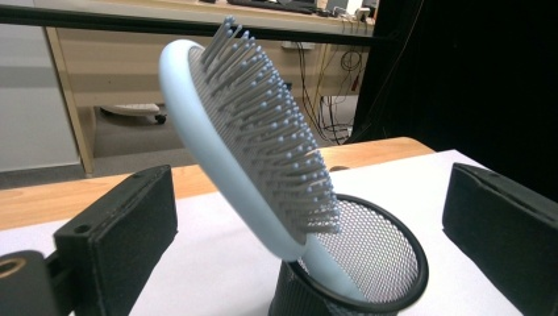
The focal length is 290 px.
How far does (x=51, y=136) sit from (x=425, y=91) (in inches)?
66.21

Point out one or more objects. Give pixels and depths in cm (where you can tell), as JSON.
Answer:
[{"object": "mesh cup", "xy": [415, 277]}, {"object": "hairbrush", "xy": [244, 152], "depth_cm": 10.6}]

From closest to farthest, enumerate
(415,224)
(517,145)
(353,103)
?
(415,224)
(517,145)
(353,103)

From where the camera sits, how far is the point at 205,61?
10.4 cm

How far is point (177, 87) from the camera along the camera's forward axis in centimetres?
9.3

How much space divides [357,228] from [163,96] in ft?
0.542

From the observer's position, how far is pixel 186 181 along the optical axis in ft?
1.269

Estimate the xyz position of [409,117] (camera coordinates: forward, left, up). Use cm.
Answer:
(147.5, -67.5, 20.9)

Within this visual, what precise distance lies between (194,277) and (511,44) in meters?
1.372

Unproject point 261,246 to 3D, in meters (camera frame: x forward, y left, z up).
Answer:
(0.284, 0.018, -0.088)

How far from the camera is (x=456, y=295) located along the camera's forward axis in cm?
26.6

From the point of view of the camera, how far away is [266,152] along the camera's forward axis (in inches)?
4.34

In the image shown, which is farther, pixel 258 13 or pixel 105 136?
pixel 105 136

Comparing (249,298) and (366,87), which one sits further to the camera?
(366,87)

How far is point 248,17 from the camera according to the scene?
1.221 metres

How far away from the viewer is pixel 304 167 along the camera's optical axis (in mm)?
117

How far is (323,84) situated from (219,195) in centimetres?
138.6

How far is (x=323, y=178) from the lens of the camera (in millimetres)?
127
